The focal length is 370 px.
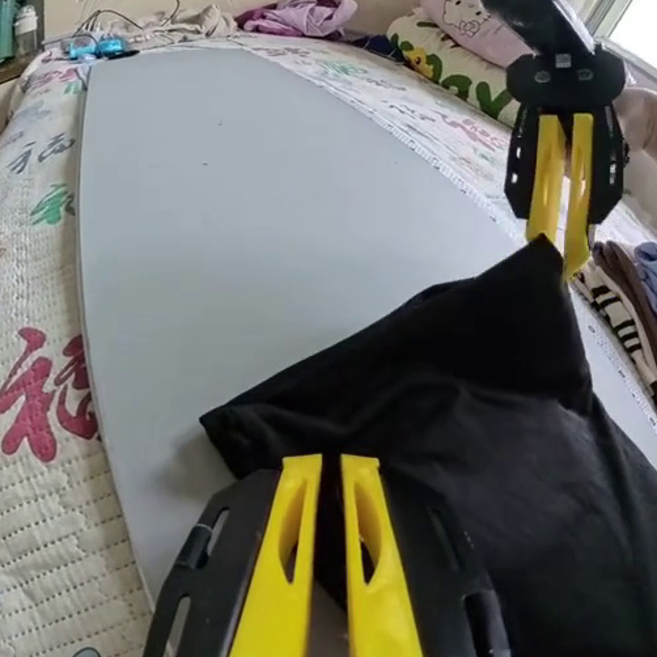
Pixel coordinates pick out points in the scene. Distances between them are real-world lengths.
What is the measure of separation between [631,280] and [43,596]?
2.414 feet

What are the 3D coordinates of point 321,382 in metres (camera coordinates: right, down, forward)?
(-0.005, 0.035, 0.240)

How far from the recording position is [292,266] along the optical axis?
326 mm

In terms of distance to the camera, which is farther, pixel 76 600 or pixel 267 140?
pixel 267 140

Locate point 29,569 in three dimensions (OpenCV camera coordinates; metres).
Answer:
(-0.180, 0.123, 0.138)

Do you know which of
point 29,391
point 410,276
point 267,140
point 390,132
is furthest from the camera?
point 390,132

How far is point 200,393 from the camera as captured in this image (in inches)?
8.88

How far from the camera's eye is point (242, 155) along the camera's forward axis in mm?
464

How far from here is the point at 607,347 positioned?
0.41 meters

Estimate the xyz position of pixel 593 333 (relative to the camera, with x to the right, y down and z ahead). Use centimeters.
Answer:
(34.6, -1.8, 41.9)

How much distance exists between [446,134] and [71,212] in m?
0.75

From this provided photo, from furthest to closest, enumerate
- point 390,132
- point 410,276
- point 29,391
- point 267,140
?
point 390,132 → point 267,140 → point 410,276 → point 29,391

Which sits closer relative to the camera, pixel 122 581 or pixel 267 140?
pixel 122 581

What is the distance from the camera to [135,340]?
0.797ft

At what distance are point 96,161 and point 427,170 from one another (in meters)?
0.47

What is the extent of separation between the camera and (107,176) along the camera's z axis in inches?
15.41

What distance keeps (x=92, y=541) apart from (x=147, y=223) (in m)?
0.28

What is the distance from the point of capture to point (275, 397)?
0.23 meters

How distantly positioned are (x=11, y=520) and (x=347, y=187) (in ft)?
1.51

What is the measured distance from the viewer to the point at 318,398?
0.24 meters

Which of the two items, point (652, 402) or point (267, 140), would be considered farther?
point (267, 140)

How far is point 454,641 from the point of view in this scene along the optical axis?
0.160ft

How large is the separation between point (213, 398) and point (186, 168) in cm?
32.5
